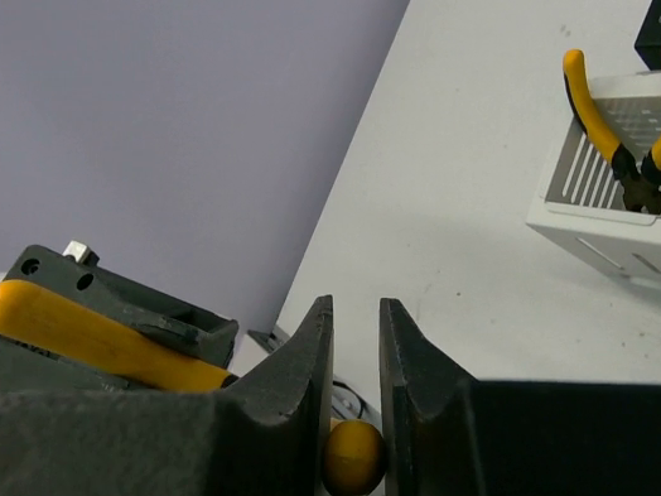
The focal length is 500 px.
**Question:** Compute the norm of the vector from the white container seen at (632, 239) to the surface at (251, 139).
**Answer:** approximately 545 mm

**Question:** Tell me the distance from the viewpoint to the white container seen at (632, 239).
**Answer:** approximately 268 mm

**Question:** How far away does the surface at (251, 139) sit from the point where this was shot?
**Answer:** approximately 709 mm

**Question:** checking depth order, the surface at (611, 438) or the surface at (319, 355) nearer the camera?
**Answer:** the surface at (611, 438)

**Question:** The surface at (53, 61) is how far from the camera?
**Answer:** approximately 580 mm

**Question:** How far do you reckon the surface at (319, 355) is from the surface at (292, 224)?
**Answer:** approximately 674 mm

